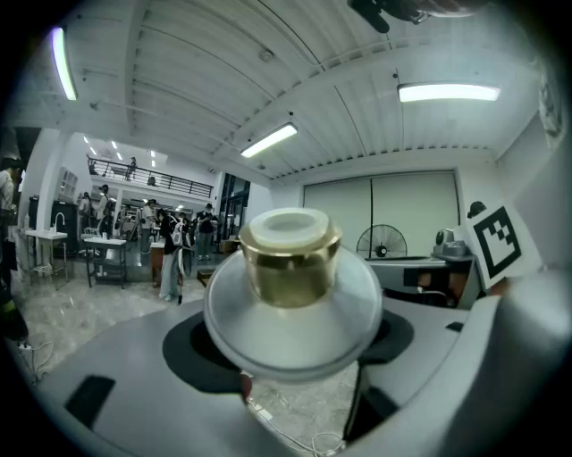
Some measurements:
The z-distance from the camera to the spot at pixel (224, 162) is 2.92 meters.
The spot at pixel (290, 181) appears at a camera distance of 3.65 meters.
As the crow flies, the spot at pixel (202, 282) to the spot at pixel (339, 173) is 3.71 meters.
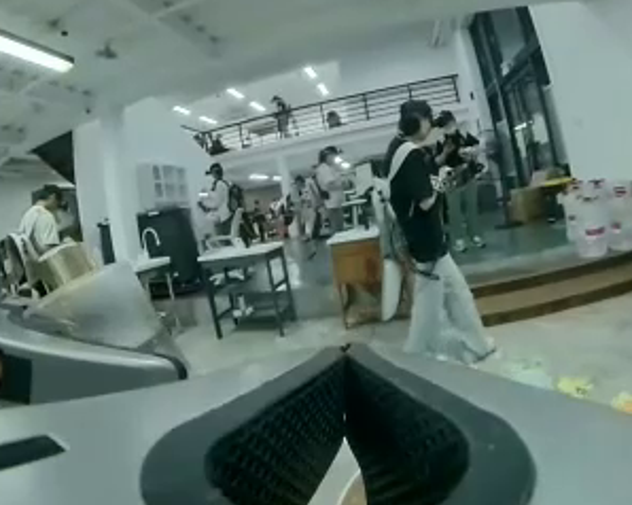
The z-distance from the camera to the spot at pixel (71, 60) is 1.97 meters.
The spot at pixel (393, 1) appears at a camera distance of 2.25 meters.
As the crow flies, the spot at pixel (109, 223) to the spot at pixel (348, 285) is 2.98 meters.
